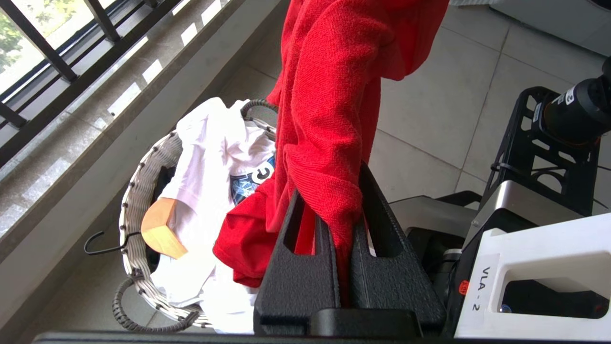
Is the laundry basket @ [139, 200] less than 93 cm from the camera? yep
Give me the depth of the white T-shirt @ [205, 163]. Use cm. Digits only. 60
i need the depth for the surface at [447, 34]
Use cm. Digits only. 130
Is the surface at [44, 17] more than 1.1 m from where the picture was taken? nope
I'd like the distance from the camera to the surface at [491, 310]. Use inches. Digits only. 15
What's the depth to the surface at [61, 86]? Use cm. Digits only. 63
